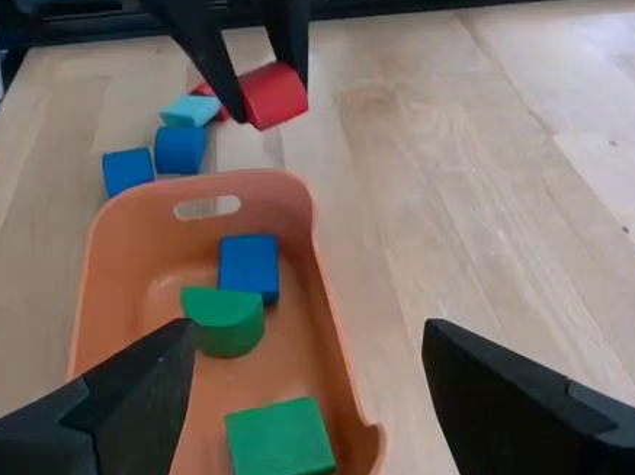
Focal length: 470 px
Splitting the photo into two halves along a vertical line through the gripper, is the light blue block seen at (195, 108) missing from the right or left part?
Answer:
Right.
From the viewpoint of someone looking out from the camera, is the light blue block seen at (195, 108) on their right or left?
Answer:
Left.
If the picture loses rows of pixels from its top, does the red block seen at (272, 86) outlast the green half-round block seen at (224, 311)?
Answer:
No.
